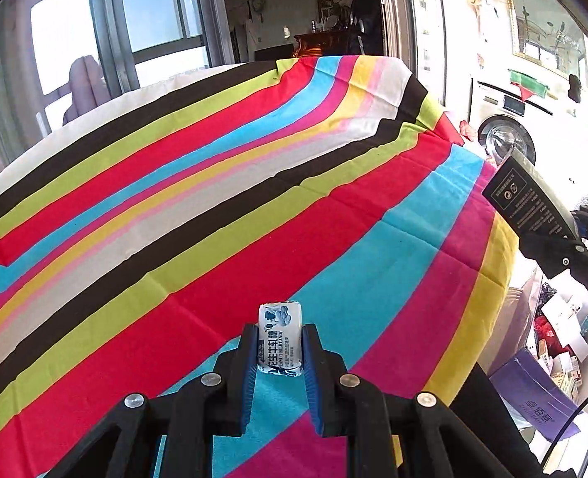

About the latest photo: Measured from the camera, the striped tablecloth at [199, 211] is 275 millimeters away.
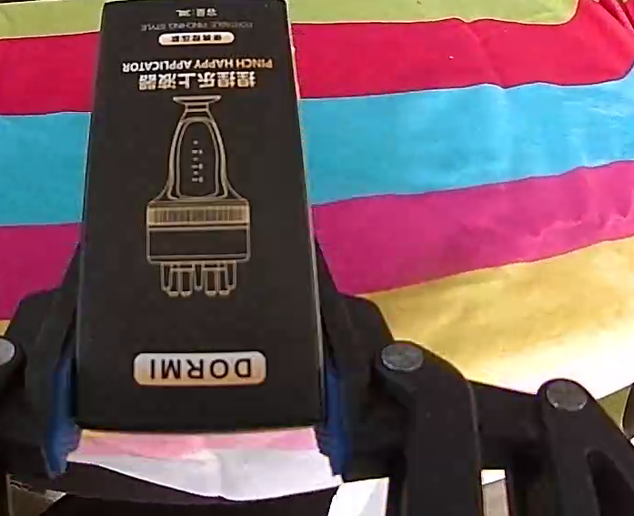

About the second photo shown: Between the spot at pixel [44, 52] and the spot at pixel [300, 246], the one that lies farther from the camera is the spot at pixel [44, 52].
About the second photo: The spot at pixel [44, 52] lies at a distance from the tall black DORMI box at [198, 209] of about 214 millimeters.
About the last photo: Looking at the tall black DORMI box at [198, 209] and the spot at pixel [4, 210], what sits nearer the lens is the tall black DORMI box at [198, 209].
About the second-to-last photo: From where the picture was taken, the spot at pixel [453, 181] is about 299 millimeters away.
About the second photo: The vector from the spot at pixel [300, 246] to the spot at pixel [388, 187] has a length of 137 millimeters.
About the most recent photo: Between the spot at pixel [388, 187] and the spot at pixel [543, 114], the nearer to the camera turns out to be the spot at pixel [388, 187].
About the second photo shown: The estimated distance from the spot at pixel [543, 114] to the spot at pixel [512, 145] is 38 millimeters.
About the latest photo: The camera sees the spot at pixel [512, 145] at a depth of 249 millimeters.
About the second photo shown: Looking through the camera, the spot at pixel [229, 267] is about 90 millimeters away.
